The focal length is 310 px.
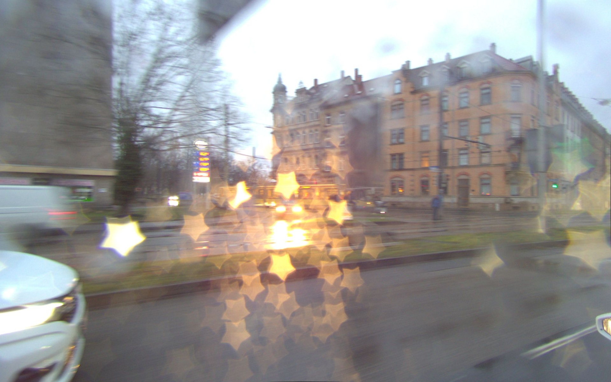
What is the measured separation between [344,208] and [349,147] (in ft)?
36.8

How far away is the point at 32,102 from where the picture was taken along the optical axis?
103 feet

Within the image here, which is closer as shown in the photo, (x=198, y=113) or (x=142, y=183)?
(x=198, y=113)

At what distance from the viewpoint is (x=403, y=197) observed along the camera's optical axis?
141 feet

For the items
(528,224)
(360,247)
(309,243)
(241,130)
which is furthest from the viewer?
(241,130)

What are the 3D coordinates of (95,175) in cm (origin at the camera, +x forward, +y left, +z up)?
(3527, 2384, 191)

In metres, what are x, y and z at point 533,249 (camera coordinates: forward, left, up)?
(8.34, -6.00, -1.43)

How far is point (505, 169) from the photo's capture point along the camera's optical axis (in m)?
35.3

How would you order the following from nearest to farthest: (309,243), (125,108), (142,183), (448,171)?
(309,243) < (125,108) < (142,183) < (448,171)

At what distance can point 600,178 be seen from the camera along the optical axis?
110ft

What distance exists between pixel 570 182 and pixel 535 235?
55091mm

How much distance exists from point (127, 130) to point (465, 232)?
20.2m

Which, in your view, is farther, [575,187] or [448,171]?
[575,187]

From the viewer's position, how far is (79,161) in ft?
112

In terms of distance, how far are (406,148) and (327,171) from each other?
44.6ft

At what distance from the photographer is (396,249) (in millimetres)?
7028

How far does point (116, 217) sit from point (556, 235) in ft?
67.6

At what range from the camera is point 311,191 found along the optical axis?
38988mm

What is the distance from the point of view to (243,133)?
2334cm

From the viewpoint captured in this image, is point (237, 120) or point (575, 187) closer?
point (237, 120)

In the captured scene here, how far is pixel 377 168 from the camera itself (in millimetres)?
7251

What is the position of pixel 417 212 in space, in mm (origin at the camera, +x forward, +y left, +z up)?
(41878, -14709, -2496)

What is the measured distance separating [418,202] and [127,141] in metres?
34.2
